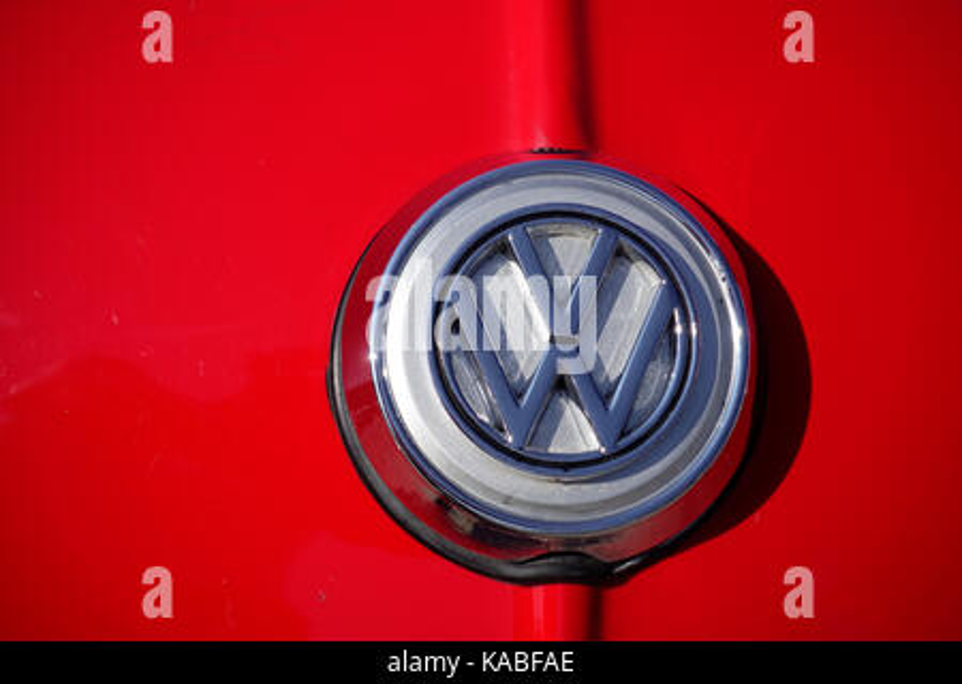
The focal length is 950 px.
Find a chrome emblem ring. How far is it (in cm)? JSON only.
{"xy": [546, 366], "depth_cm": 20.3}
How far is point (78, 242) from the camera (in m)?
0.23
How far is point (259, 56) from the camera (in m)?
0.23
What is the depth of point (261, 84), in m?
0.23
